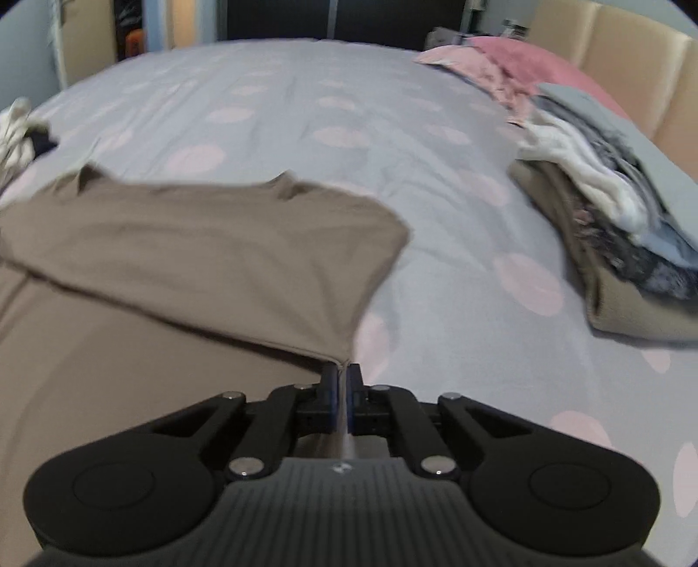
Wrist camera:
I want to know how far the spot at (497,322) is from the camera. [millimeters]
Close to 215 millimeters.

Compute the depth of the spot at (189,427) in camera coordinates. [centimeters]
It's roughly 7.4 centimeters from the lens.

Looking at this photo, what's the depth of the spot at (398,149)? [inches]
Depth: 14.7 inches.

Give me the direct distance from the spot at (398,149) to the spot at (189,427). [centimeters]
My estimate is 38.4 centimeters.

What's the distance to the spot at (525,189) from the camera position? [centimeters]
Somewhere near 34.8 centimeters.

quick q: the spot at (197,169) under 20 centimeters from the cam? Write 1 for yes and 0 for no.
0

